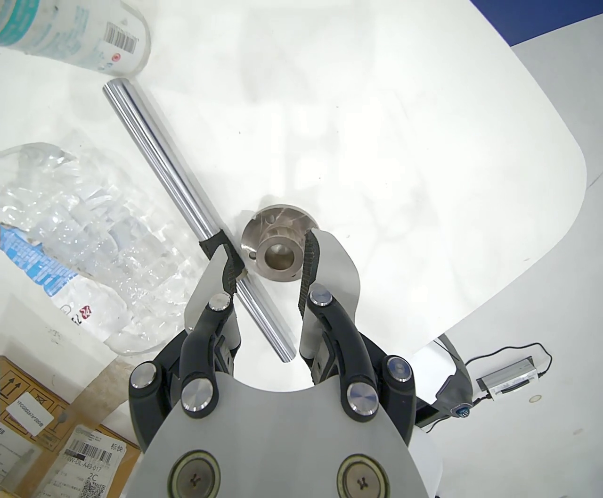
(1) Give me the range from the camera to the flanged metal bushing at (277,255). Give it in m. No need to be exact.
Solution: approximately 0.14 m
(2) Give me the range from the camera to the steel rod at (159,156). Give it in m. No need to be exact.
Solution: approximately 0.13 m
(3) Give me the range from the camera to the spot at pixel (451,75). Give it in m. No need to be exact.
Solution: approximately 0.12 m
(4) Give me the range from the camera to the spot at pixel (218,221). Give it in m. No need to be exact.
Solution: approximately 0.16 m
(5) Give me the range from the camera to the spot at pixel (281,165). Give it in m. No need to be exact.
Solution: approximately 0.14 m
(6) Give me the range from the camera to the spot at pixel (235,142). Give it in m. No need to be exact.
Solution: approximately 0.14 m
